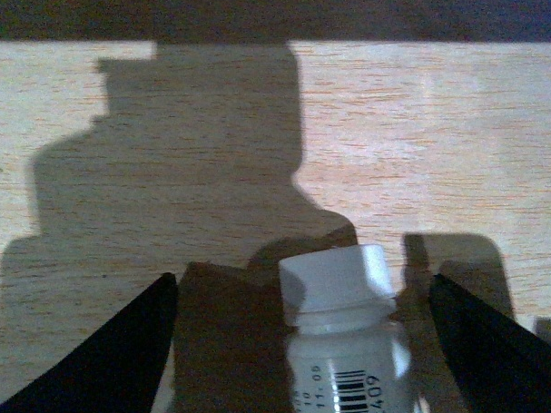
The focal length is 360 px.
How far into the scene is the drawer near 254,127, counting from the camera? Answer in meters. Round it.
0.12 meters
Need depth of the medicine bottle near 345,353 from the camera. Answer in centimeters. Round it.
8 centimeters
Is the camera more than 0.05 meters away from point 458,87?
yes
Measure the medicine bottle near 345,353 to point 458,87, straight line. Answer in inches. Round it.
4 inches
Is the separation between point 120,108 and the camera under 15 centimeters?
yes
